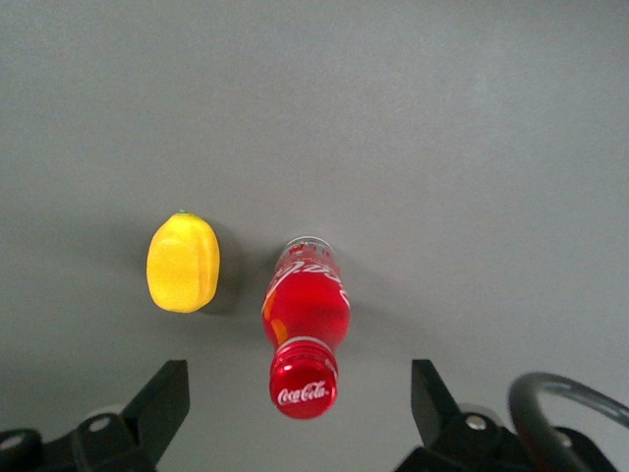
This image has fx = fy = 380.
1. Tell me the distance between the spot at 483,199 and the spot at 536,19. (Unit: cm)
Best guess: 14.5 cm.
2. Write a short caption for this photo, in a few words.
Lemon-like object and Coca-Cola bottle on grey
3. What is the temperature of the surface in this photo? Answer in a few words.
Can't tell from a photo.
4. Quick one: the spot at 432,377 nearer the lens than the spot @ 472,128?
Yep.
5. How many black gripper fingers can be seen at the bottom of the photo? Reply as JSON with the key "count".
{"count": 2}
